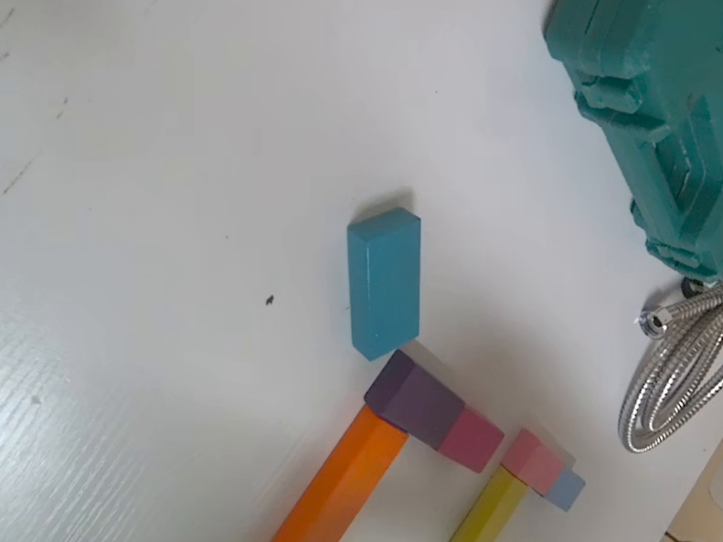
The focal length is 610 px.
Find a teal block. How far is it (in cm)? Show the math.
Pixel: (383, 239)
Opposite edges: (383, 213), (383, 354)
Span in pixels = 354 - 213 = 141 px
True span ≈ 6.2 cm
Distance = focal length * true span / span in pixels = 610 * 6.2 / 141 = 26.8 cm
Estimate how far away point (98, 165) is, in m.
0.183
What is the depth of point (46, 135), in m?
0.172
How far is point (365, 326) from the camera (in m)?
0.268
